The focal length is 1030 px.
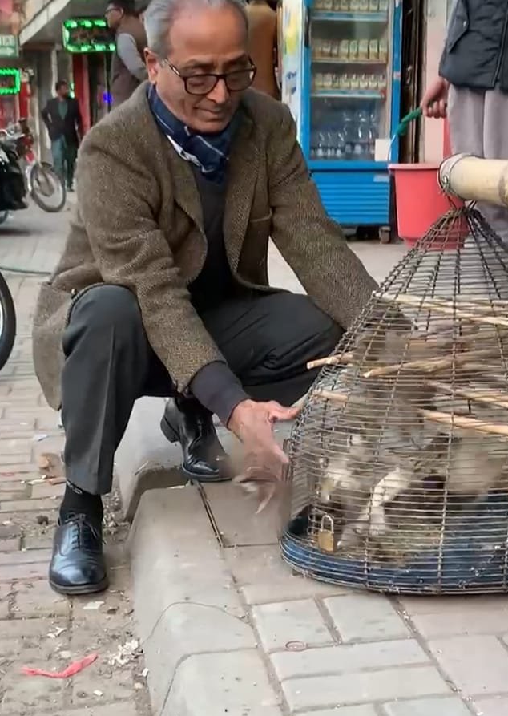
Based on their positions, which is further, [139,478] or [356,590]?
[139,478]

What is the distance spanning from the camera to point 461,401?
2.14 meters

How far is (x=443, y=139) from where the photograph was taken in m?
8.10

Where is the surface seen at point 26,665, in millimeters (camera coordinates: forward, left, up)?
(2196, 488, -657)

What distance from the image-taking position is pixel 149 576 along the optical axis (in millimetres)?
2394

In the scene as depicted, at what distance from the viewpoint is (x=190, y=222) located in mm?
2644

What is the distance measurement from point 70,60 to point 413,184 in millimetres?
28770

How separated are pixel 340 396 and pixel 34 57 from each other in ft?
119

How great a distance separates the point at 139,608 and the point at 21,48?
113 ft

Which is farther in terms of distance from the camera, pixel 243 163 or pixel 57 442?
pixel 57 442

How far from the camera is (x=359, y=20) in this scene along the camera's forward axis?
8876 mm

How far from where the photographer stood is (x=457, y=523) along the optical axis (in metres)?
2.12

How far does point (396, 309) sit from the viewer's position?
224cm

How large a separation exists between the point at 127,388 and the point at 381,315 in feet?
2.05

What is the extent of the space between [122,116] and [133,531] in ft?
3.52

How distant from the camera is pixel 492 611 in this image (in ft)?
6.85

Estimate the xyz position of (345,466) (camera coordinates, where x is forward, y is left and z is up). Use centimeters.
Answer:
(220, -20, -23)

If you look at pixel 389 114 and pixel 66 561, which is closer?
pixel 66 561

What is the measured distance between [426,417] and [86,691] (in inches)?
35.2

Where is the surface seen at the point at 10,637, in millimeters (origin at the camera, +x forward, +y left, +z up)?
(2315, 548, -631)

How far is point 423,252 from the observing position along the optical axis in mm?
2234

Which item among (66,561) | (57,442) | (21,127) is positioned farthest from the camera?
(21,127)

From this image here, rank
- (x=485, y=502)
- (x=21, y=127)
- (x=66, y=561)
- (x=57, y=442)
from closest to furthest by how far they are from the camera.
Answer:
(x=485, y=502) → (x=66, y=561) → (x=57, y=442) → (x=21, y=127)
